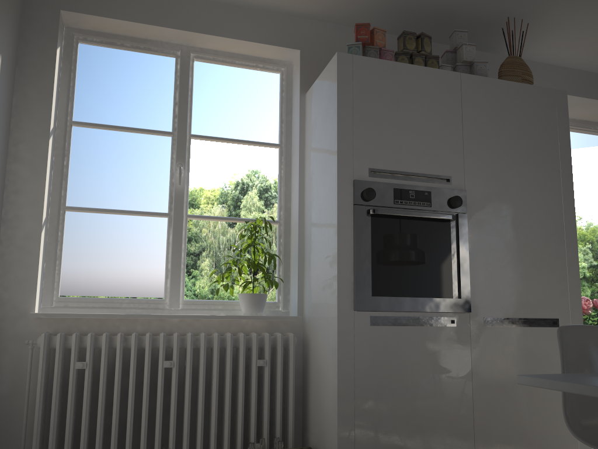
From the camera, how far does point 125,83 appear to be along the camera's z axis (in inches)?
114

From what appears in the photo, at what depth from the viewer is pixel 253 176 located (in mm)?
12477

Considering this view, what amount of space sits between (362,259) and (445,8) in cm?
161

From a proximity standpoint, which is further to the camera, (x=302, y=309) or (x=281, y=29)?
(x=281, y=29)

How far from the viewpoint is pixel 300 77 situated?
299 centimetres

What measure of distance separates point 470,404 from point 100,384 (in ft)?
5.63

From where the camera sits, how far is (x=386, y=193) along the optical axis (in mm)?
2459

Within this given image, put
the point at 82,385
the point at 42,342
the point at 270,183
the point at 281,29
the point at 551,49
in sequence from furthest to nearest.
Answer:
the point at 270,183
the point at 551,49
the point at 281,29
the point at 82,385
the point at 42,342

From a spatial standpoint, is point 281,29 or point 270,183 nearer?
point 281,29

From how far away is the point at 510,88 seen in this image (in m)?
2.78

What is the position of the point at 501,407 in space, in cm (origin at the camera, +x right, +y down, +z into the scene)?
(98, 78, 250)

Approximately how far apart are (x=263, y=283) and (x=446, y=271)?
32.3 feet

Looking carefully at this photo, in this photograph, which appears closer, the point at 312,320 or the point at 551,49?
the point at 312,320

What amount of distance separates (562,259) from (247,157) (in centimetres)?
1032

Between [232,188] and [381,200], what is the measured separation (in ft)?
32.8

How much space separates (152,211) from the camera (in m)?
2.82

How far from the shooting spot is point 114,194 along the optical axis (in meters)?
2.78

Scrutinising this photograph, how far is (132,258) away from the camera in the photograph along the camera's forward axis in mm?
2765

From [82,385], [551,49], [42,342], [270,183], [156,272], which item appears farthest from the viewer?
[270,183]

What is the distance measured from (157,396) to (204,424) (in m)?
0.32

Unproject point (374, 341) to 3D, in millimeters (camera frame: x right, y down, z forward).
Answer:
(344, 440, 2353)

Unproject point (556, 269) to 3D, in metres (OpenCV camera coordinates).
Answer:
(1.34, 0.13, 2.70)

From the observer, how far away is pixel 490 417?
2.47m
